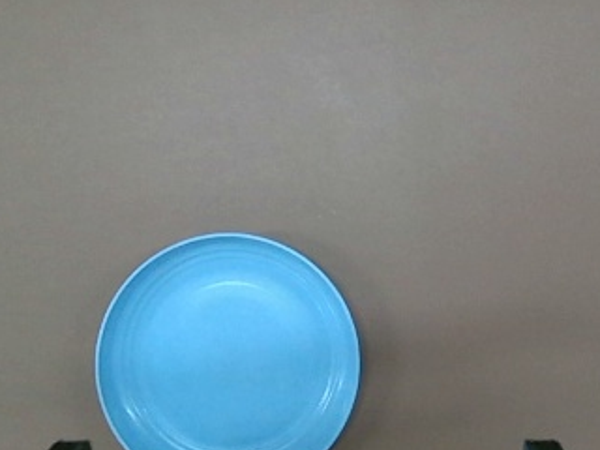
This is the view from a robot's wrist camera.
- Give a pixel on an empty blue plate, and its distance along the optical axis in mm.
- (229,362), 576mm
